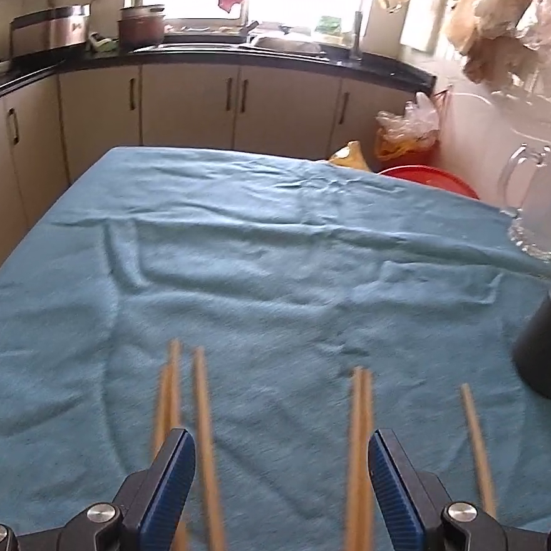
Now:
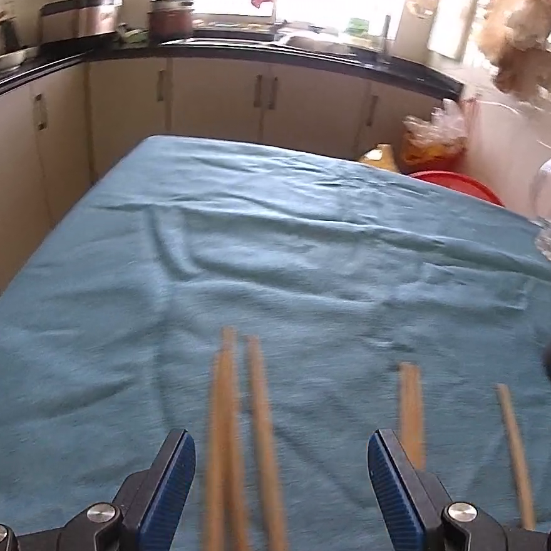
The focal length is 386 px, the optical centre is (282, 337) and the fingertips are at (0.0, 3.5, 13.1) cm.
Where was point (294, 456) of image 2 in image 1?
[237, 468]
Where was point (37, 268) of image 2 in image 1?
out of view
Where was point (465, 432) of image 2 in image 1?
[422, 437]
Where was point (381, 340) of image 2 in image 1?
[333, 345]
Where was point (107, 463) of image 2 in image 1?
[57, 479]
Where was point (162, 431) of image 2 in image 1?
[110, 446]
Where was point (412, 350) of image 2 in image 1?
[366, 353]
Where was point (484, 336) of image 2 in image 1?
[447, 334]
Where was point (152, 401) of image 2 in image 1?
[100, 417]
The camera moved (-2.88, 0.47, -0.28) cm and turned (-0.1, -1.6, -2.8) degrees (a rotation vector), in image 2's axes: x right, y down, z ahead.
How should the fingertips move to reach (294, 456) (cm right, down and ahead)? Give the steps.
Same point in image 1: (237, 468)
Lens distortion: small
Corrected for the turn = (237, 468) rotated by (0.1, 1.6, 2.8) degrees = (242, 465)
Parallax in x = 242 − 294 = -52 px
Pixels from centre = 242 − 282 = -40 px
Depth = (focal length × move right − pixels from centre × move ahead) / parallax = (386 × (-2.88) − (-40) × (-0.28)) / (-52) = (-1111.68 − 11.2) / (-52) = -1122.88 / (-52) = 21.6 cm
Right of the camera ≈ 0.7 cm
Down from the camera ≈ 6.8 cm
Offset = (right, down, depth) − fingertips = (0.7, 6.8, 21.6) − (0.0, 3.5, 13.1) = (0.7, 3.3, 8.5) cm
Is that point where the fingertips would close? no
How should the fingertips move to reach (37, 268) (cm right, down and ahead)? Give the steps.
Same point in image 1: out of view, so can't triangulate
Depth ≈ 26.9 cm
Right of the camera ≈ -20.3 cm
Down from the camera ≈ -5.8 cm
Offset = (right, down, depth) − fingertips = (-20.3, -5.8, 26.9) − (0.0, 3.5, 13.1) = (-20.3, -9.3, 13.8) cm
Is that point where the fingertips would close? no
